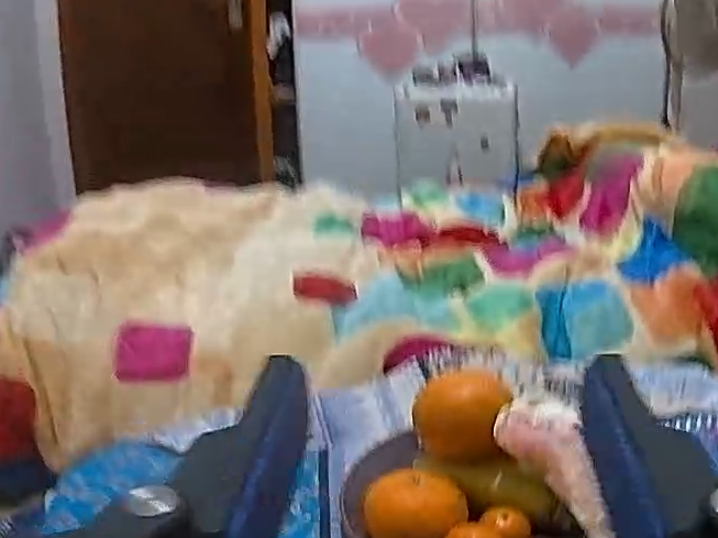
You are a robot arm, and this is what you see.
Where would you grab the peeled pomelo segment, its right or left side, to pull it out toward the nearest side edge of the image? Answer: Right
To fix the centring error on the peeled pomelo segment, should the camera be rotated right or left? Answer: Right
